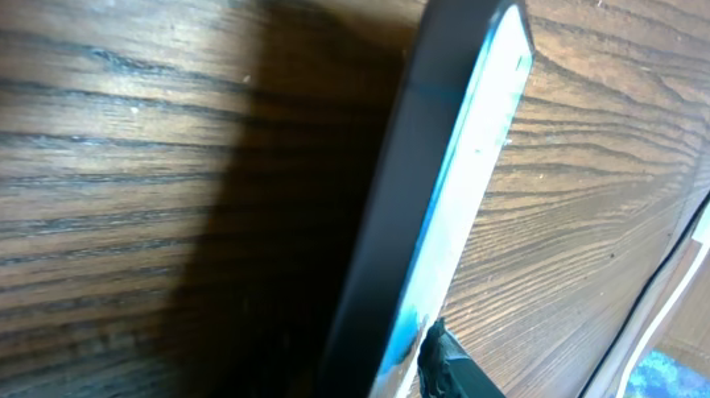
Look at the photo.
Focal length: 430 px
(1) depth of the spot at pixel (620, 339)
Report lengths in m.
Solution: Roughly 0.463m
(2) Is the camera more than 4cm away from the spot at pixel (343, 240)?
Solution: Yes
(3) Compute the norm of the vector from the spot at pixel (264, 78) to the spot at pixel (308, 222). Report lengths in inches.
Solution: Roughly 1.2in
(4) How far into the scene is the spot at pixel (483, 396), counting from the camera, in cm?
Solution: Roughly 6.7cm
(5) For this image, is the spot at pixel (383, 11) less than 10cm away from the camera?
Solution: Yes
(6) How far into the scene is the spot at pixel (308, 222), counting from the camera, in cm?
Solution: Roughly 8.7cm
